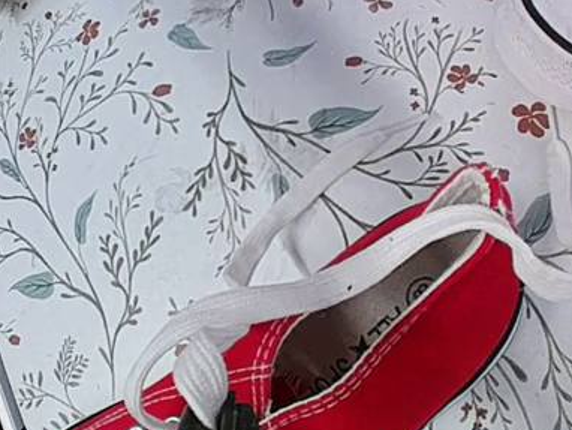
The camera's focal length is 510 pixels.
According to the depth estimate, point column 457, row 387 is fifteen centimetres from the camera.
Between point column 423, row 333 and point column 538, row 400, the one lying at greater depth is point column 538, row 400.
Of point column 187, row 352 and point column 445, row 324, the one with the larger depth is point column 445, row 324.
